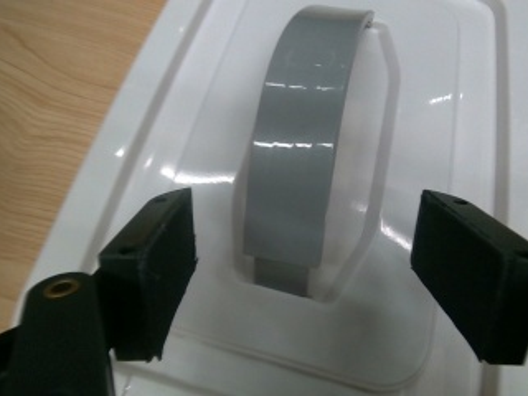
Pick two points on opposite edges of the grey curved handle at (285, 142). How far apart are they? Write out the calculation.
Real span ≈ 2.3 cm
Edges: (254, 136), (333, 153)
Span in pixels = √((333 - 254)² + (153 - 136)²) = 81 px
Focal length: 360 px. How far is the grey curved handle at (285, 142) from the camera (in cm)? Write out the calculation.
Distance = focal length × real span / span in pixels = 360 × 2.3 / 81 = 10.2 cm
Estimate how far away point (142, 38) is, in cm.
17.3
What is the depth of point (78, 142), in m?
0.15
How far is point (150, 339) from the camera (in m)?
0.07
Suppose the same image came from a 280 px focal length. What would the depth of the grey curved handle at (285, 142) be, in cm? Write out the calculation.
Distance = focal length × real span / span in pixels = 280 × 2.3 / 81 = 8.0 cm
